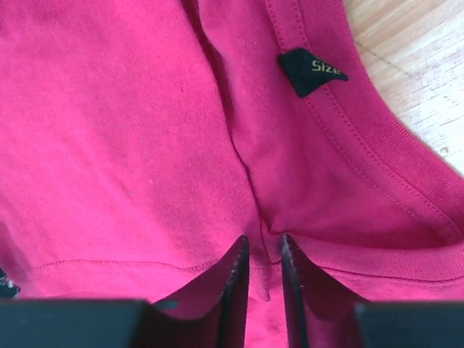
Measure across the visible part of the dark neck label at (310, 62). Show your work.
True size: about 1.3 cm
Edge pixels: (305, 48), (320, 86)
Apparent size = sqrt((320 - 305)^2 + (86 - 48)^2) = 41 px
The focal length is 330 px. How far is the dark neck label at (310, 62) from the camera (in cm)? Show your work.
Distance = focal length * true size / apparent size = 330 * 1.3 / 41 = 10.5 cm
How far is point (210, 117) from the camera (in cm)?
12.6
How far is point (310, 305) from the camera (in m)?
0.076
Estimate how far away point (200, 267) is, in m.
0.161
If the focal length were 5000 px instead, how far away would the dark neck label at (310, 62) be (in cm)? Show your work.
Distance = focal length * true size / apparent size = 5000 * 1.3 / 41 = 158.5 cm
